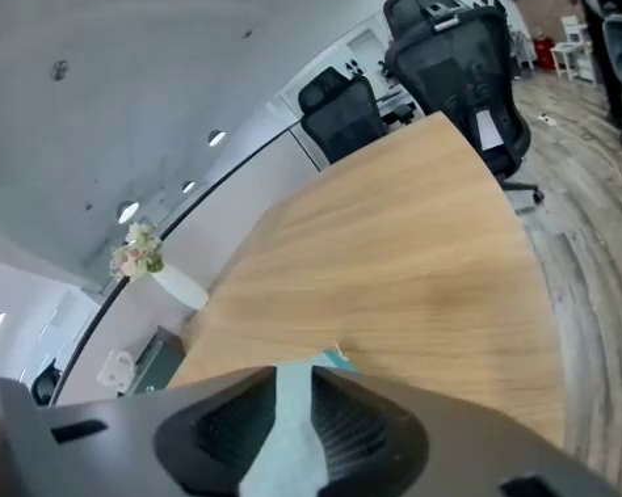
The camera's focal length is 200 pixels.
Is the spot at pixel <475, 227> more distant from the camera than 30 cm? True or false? false
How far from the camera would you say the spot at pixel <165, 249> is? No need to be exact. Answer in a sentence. The image puts the spot at pixel <165, 249> at a depth of 58 cm.
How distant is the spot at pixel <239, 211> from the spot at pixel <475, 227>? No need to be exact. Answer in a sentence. The spot at pixel <475, 227> and the spot at pixel <239, 211> are 82 cm apart.
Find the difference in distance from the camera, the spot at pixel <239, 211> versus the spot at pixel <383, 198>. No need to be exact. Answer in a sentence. Measured from the camera, the spot at pixel <239, 211> sits behind the spot at pixel <383, 198> by 48 cm.
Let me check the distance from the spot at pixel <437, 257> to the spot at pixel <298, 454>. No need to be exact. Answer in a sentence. The vector from the spot at pixel <437, 257> to the spot at pixel <298, 454> has a length of 22 cm.
